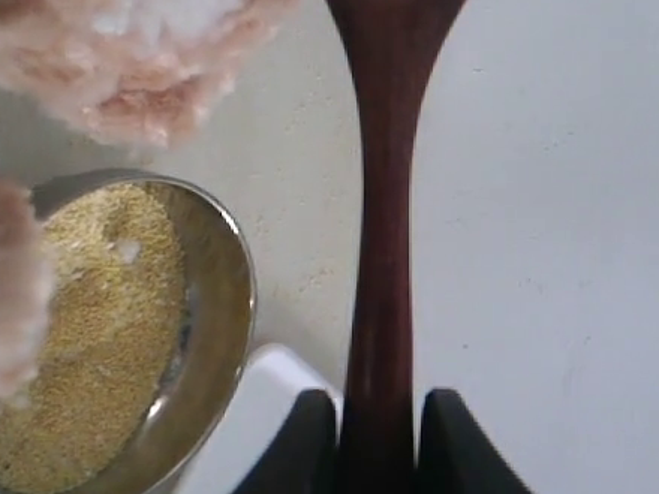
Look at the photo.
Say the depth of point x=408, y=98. 0.116 m
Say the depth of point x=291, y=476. 0.088 m
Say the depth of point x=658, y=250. 0.467 m
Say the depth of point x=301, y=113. 0.453 m
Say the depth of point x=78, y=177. 0.271 m
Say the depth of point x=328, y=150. 0.482 m
